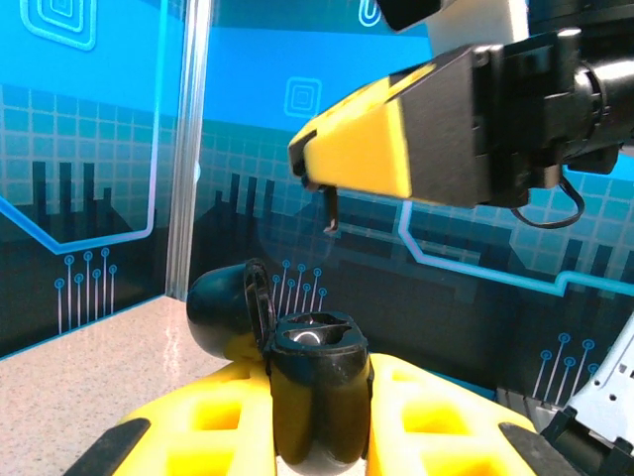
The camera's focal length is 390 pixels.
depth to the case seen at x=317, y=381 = 2.8 inches
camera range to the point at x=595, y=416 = 14.4 inches
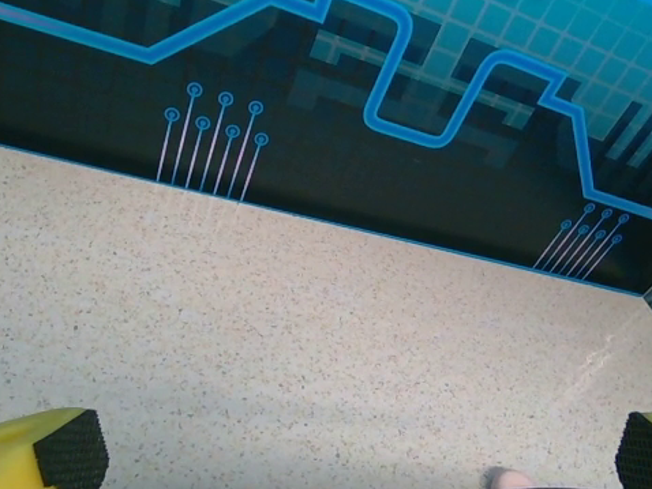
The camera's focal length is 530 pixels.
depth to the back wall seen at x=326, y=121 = 26.7 inches
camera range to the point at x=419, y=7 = 23.5 inches
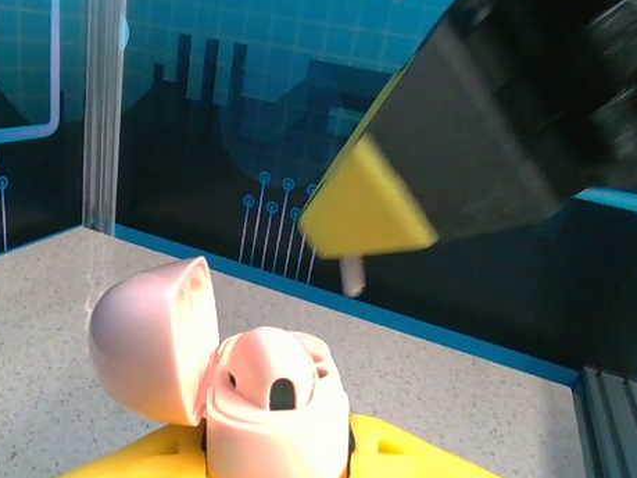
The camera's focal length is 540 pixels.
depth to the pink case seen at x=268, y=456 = 2.7 inches
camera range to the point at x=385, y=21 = 25.8 inches
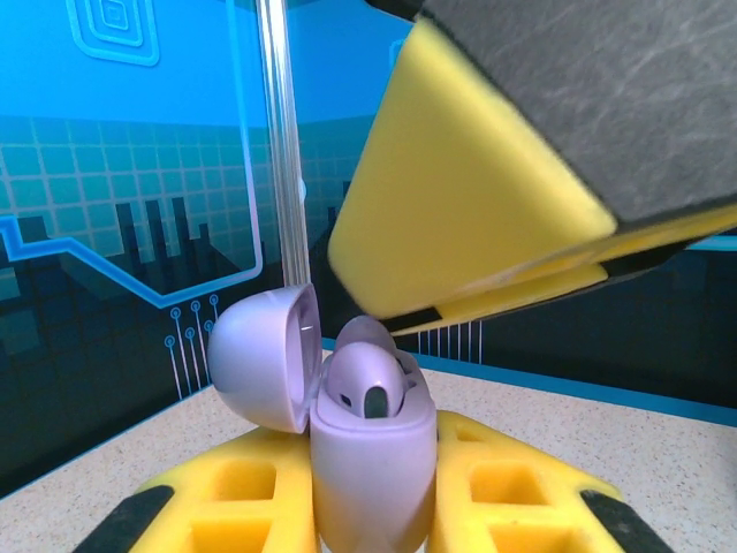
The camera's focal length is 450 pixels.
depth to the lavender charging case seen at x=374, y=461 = 2.4 inches
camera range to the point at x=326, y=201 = 32.6 inches
